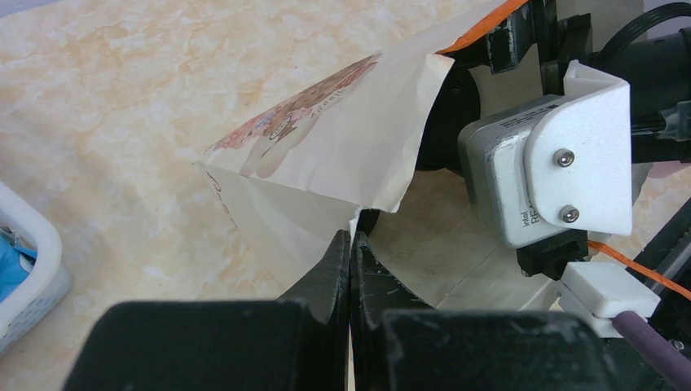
lens-to-bag at [326, 155] distance: 152 mm
depth reading for the spot at pixel [126, 258]: 349 mm
more remote of the spot at pixel [334, 257] and the spot at pixel [189, 286]: The spot at pixel [189, 286]
